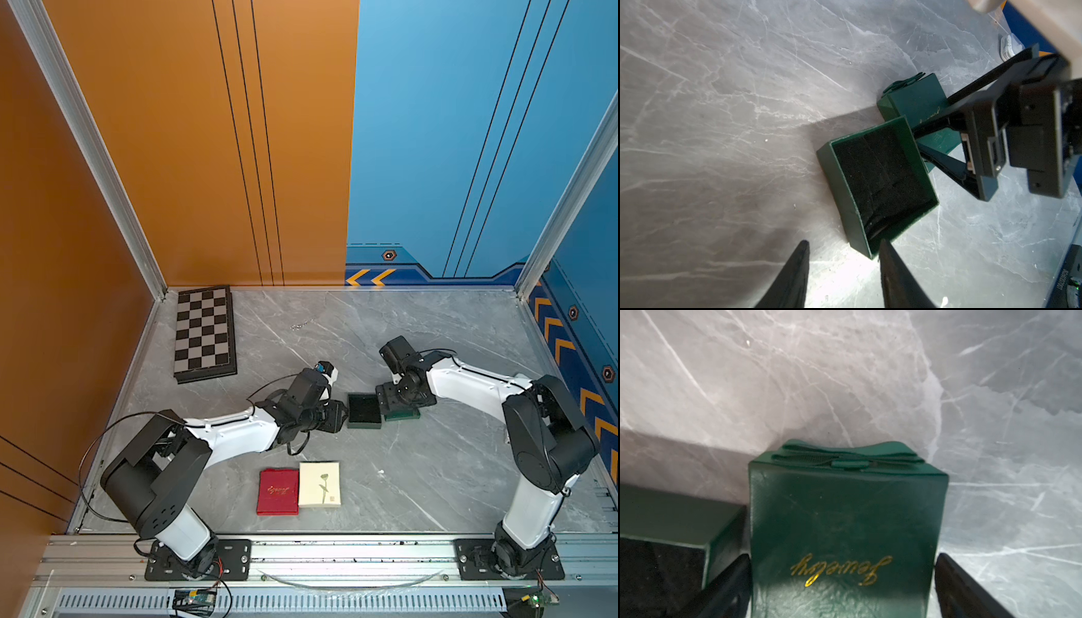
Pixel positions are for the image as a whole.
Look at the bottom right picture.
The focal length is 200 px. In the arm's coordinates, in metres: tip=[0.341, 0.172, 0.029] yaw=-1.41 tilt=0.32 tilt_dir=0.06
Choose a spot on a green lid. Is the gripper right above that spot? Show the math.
Green lid: pixel (845, 523)
Where the gripper would land: (844, 564)
Gap right in the image ~ 0.000 m
Gap up in the image ~ 0.021 m
Image right, in the arm's axes = (cos(yaw), sin(yaw)) = (cos(-1.41), sin(-1.41)) = (0.160, -0.987)
Image up, in the arm's axes = (-sin(yaw), cos(yaw)) = (0.987, 0.160)
Move = gap right * image right + gap up * image up = 0.000 * (0.160, -0.987) + 0.021 * (0.987, 0.160) = (0.021, 0.003) m
Goal = tip + move = (0.341, 0.172) + (0.021, 0.003) = (0.362, 0.175) m
Length of the move = sqrt(0.021**2 + 0.003**2) = 0.021 m
Lined up (within 0.02 m)? 0.021 >= 0.02, so no
